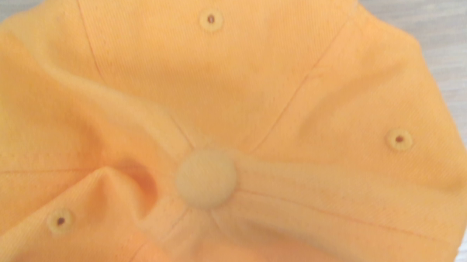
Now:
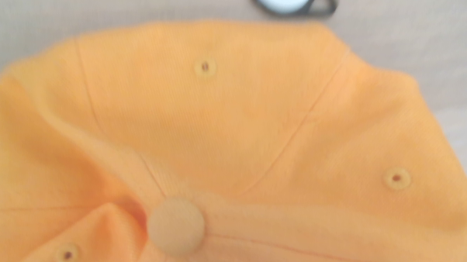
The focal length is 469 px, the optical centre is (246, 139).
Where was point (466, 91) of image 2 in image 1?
out of view
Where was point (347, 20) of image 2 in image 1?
out of view
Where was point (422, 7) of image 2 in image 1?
out of view
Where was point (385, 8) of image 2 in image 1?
out of view
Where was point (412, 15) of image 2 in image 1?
out of view
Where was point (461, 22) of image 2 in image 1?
out of view
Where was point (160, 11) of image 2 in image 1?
out of view
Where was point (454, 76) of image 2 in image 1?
out of view
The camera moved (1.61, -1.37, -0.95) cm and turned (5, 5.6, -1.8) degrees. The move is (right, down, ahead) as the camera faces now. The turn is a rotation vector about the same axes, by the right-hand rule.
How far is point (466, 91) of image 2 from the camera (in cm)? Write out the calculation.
Match in image 1: out of view, so can't triangulate
Estimated depth: about 23.4 cm
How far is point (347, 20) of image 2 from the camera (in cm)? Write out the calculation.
Match in image 1: out of view, so can't triangulate
Estimated depth: about 22.1 cm
